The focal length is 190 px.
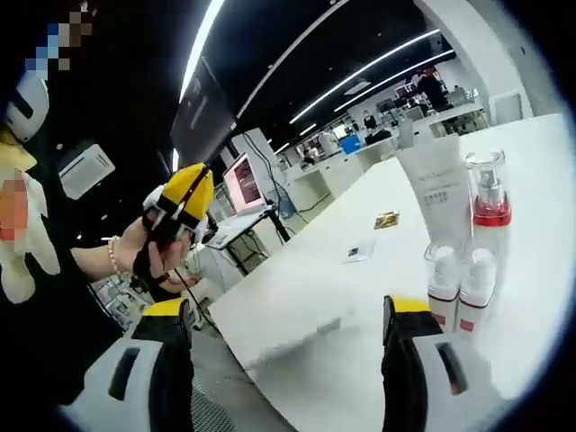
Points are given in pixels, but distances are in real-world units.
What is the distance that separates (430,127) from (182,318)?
2552 millimetres

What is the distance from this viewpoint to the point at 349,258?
381mm

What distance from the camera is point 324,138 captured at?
434.0cm

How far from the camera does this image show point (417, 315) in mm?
69

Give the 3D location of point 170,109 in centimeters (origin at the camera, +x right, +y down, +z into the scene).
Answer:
(-174.5, -163.1, 216.8)

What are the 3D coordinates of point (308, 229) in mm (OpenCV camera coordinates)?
(84, 49, 695)

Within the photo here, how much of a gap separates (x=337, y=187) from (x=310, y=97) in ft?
10.123

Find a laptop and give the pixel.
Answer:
(242, 182)

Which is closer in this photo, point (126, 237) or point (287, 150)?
point (126, 237)

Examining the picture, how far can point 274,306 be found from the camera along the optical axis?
36.8cm

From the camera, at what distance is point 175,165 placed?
140.32 inches

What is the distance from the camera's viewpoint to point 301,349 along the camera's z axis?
0.737 feet

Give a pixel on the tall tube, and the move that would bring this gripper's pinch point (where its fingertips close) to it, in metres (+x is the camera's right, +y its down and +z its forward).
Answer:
(436, 185), offset (0.113, -0.080, -0.010)

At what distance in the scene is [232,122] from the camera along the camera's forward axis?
21.56 inches

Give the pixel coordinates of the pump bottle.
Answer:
(490,202)

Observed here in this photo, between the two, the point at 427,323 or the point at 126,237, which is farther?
the point at 126,237

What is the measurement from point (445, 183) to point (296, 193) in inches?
150.42

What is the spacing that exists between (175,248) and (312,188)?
12.947 feet

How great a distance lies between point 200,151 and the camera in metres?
0.761

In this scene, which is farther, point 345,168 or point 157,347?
point 345,168
